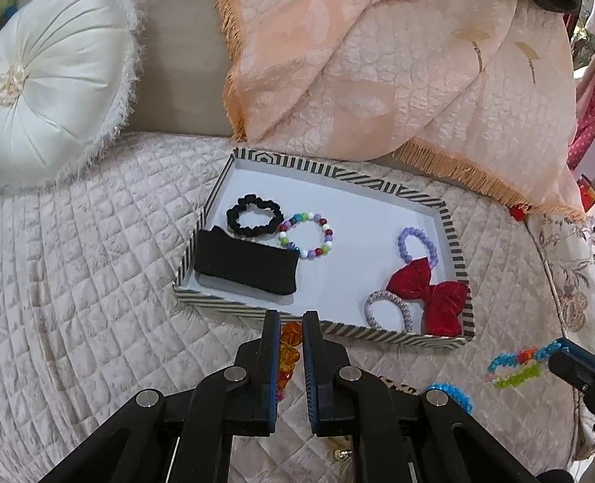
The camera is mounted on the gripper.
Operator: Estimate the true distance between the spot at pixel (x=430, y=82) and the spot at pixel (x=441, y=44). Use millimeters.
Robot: 84 millimeters or so.
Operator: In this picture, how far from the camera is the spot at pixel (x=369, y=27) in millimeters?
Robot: Depth: 337 millimeters.
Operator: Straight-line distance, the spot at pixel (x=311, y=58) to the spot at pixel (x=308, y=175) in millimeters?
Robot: Approximately 176 millimeters.
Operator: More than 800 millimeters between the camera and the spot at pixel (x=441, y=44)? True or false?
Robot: False
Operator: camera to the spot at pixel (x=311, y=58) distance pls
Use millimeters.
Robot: About 343 millimeters.
